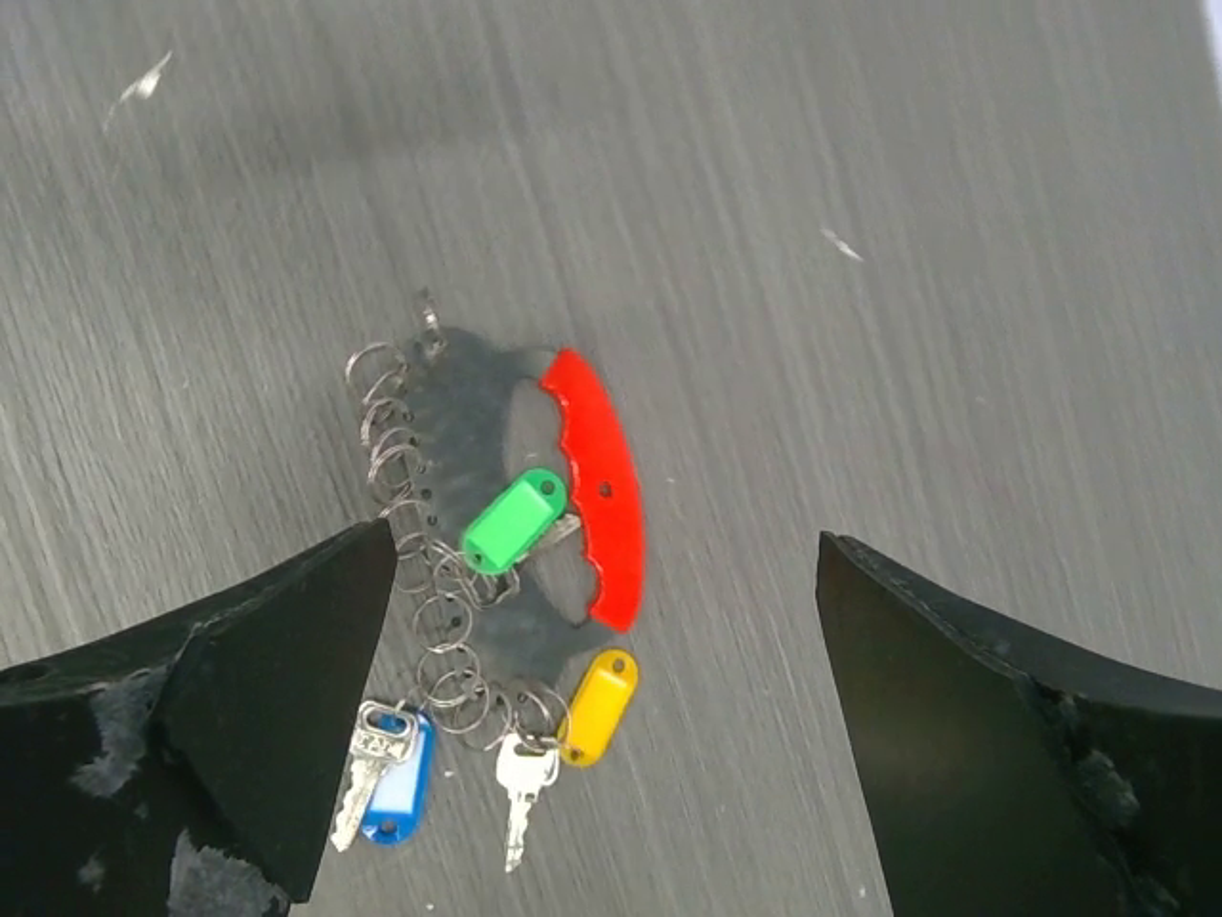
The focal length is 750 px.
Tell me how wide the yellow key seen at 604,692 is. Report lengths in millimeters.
Just about 21 mm.
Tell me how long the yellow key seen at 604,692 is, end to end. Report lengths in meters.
It's about 0.048 m long.
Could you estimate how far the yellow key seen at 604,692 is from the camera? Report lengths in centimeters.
I'd say 30.4 cm.
